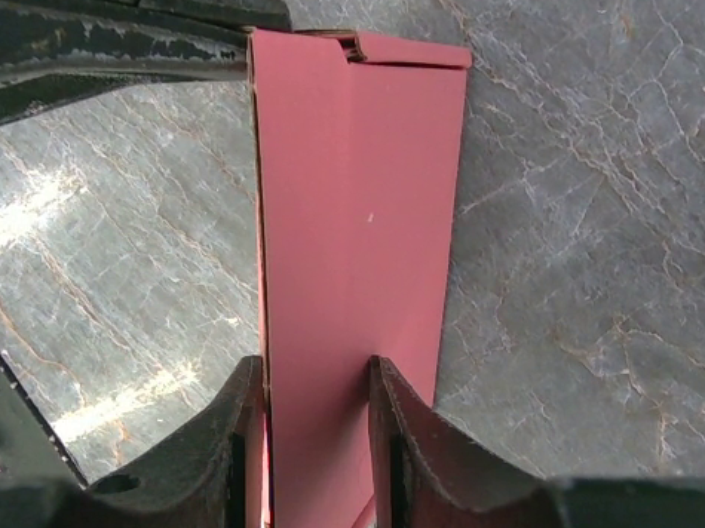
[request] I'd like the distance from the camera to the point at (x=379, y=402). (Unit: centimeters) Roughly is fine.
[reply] 12 cm
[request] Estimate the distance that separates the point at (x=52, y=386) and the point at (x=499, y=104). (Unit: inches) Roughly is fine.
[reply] 9 in
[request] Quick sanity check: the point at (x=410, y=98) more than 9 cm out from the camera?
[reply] yes
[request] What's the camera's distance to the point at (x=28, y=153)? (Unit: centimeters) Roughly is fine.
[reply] 23 cm
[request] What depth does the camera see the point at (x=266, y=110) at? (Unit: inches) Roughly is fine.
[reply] 4 in
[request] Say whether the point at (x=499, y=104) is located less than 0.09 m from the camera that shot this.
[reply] no
